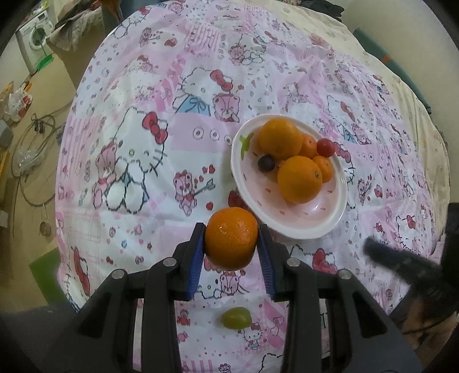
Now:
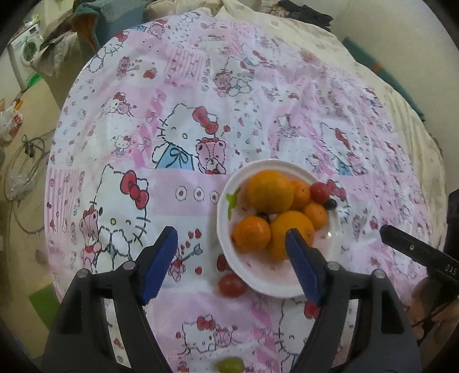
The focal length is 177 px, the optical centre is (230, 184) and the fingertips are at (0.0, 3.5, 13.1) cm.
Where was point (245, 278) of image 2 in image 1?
[258, 214]
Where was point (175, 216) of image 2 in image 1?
[191, 152]
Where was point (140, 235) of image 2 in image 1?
[156, 165]
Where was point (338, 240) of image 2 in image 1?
[344, 196]
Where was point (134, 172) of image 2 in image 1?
[155, 114]
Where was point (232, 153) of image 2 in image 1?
[245, 107]
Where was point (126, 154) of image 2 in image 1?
[150, 99]
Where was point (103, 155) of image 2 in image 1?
[127, 100]
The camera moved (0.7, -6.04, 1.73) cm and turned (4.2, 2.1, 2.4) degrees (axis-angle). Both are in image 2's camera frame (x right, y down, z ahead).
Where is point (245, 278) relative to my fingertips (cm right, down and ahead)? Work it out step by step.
In image 1: (258, 214)
Lens distortion: too large to triangulate
Estimated depth ≈ 17.4 cm
Right of the camera ≈ 1.7 cm
Down from the camera ≈ 10.4 cm
From the fingertips = (right, down, depth) - fingertips = (1.7, 10.4, 17.4) - (0.0, 3.5, 13.1) = (1.7, 6.9, 4.3) cm
Between the fingers? no
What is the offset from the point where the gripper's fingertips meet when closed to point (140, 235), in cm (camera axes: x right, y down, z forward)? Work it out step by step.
In image 1: (156, 165)
Lens distortion: too large to triangulate
Estimated depth ≈ 17.4 cm
Right of the camera ≈ -10.0 cm
Down from the camera ≈ 5.7 cm
From the fingertips = (right, down, depth) - fingertips = (-10.0, 5.7, 17.4) - (0.0, 3.5, 13.1) = (-10.0, 2.2, 4.3) cm
Between the fingers? no
